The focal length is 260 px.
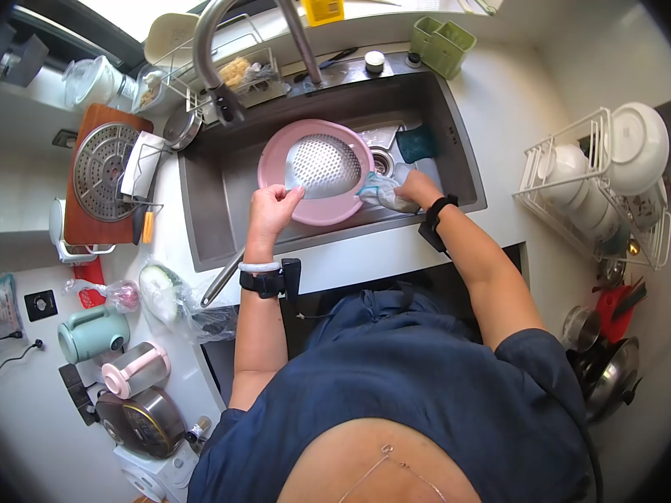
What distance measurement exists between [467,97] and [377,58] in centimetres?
26.6

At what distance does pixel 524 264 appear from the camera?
1.783 ft

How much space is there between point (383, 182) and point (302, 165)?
0.276 metres

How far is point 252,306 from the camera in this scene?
0.354 m

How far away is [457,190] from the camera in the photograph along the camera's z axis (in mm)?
591

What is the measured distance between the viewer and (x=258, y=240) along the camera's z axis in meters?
0.359

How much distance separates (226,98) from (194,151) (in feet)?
1.305

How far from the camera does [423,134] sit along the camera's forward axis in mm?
701

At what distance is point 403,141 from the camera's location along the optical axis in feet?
2.384

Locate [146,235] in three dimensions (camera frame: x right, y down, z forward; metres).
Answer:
(-0.507, -0.039, 0.559)

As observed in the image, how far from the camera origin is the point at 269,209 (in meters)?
0.367

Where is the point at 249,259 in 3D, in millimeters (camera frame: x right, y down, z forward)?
(-125, 13, 361)

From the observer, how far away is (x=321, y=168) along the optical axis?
1.423 feet

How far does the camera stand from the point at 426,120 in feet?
2.193

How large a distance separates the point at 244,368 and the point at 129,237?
19.17 inches

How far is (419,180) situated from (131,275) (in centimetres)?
87.7

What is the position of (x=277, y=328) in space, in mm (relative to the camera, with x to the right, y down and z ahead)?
(-88, 118, 377)
